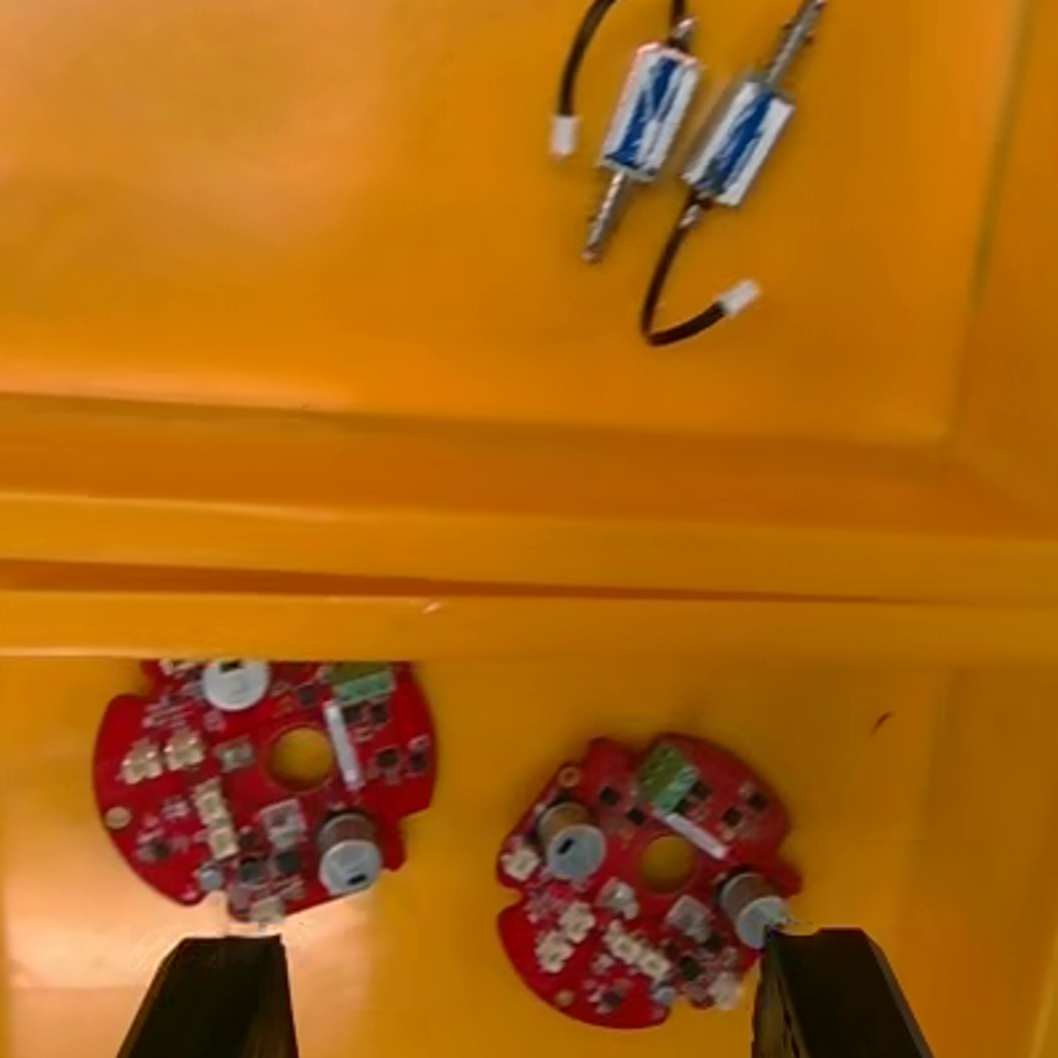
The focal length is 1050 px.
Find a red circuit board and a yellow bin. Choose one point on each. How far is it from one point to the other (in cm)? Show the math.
Red circuit board: at (630, 939), depth ≈ 30.2 cm
Yellow bin: at (990, 808), depth ≈ 28.8 cm
Offset in the image plane ≈ 10.7 cm
Depth offset = 30.2 - 28.8 = 1.4 cm
Straight-line distance = sqrt(offset in the image plane^2 + depth offset^2) = sqrt(10.7^2 + 1.4^2) = 10.8 cm
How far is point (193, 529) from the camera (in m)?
0.21
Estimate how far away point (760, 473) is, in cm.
26.2
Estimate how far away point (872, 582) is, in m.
0.23
